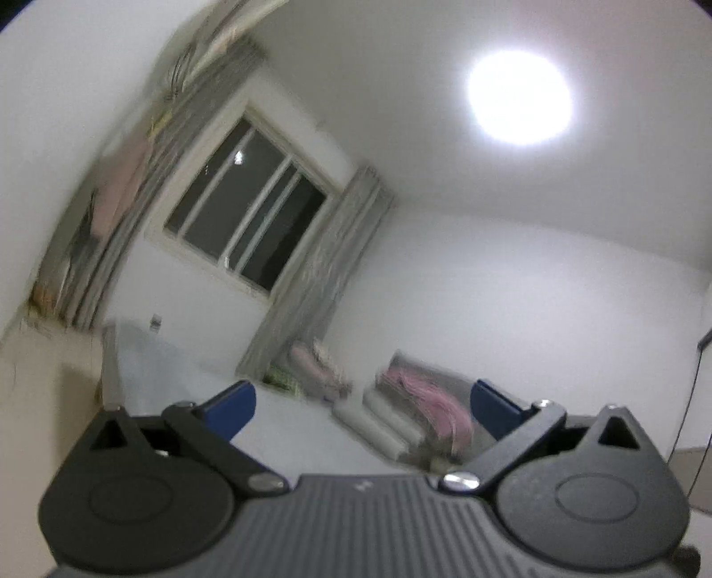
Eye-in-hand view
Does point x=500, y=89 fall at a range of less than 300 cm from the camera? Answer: Yes.
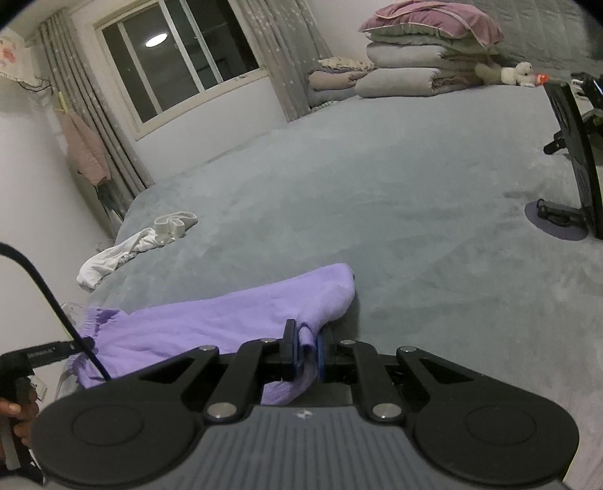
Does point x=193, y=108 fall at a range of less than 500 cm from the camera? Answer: Yes.
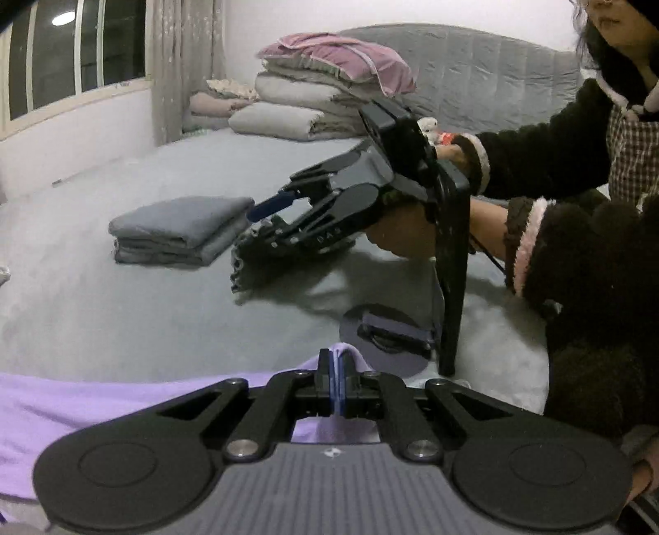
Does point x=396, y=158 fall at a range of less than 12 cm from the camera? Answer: No.
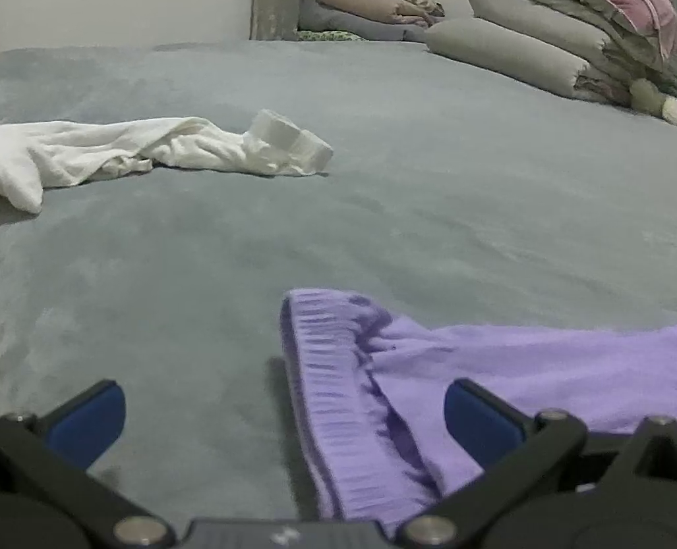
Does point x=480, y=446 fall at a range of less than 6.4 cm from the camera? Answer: No.
